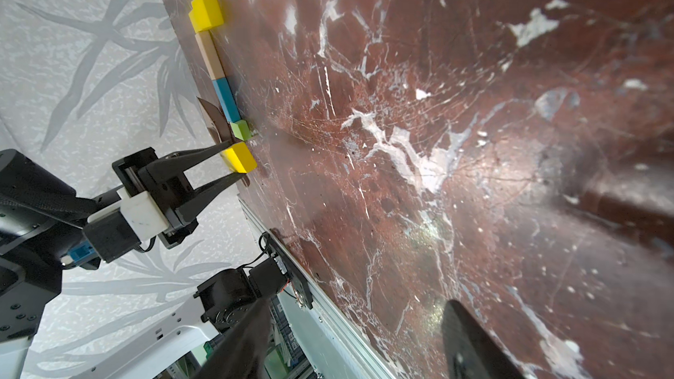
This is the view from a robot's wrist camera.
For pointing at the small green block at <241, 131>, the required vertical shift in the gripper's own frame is down.
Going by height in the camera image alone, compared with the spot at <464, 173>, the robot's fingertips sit lower.
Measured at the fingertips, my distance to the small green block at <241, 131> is 350 millimetres.
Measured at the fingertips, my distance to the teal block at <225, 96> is 377 millimetres.
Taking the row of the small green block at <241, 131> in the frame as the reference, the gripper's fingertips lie below it.
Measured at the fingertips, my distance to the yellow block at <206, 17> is 327 millimetres.
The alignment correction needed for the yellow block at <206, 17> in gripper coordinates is 167 millimetres to the left and 81 millimetres up.
